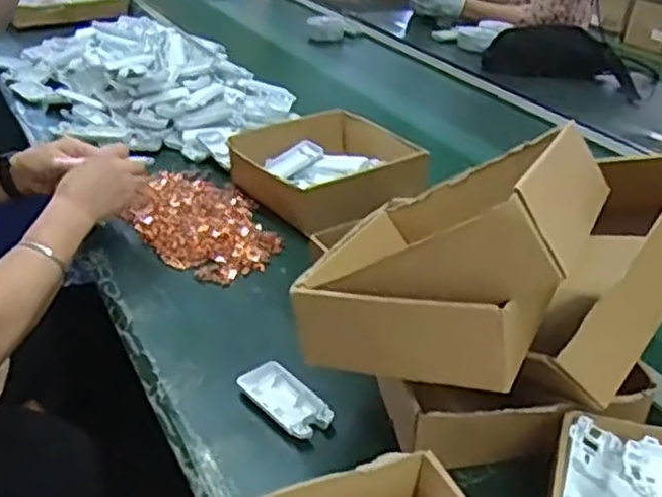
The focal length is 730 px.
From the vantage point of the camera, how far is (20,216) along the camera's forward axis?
935mm

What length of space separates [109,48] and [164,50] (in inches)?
3.88

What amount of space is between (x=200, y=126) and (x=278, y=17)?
111.8 centimetres

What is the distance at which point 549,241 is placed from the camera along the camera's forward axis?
1.555 feet

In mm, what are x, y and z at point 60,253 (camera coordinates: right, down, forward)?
(-295, 5, 797)

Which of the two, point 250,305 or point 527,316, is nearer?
point 527,316

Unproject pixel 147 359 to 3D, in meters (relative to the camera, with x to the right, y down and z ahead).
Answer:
(-0.179, 0.108, 0.713)

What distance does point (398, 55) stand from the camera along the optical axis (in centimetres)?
180.4

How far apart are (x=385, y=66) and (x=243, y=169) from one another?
92.1 cm

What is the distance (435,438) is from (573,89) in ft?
3.71

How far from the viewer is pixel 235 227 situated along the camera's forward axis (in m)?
0.92

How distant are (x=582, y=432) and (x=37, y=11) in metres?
1.56

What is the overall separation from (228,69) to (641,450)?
99.3cm

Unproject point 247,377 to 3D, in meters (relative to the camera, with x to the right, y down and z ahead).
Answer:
(-0.077, 0.120, 0.678)

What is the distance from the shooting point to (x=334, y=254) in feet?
2.14

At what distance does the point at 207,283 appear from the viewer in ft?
2.75

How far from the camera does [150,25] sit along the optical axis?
1.36 meters

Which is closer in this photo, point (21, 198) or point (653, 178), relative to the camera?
point (653, 178)

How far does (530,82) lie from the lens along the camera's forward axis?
151.9 cm

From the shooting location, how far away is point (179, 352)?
732mm

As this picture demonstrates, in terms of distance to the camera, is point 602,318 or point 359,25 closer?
point 602,318

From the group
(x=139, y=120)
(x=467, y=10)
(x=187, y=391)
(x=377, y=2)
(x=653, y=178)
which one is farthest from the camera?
(x=377, y=2)

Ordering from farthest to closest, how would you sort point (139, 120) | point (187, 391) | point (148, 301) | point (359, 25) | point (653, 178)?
point (359, 25) → point (139, 120) → point (148, 301) → point (187, 391) → point (653, 178)
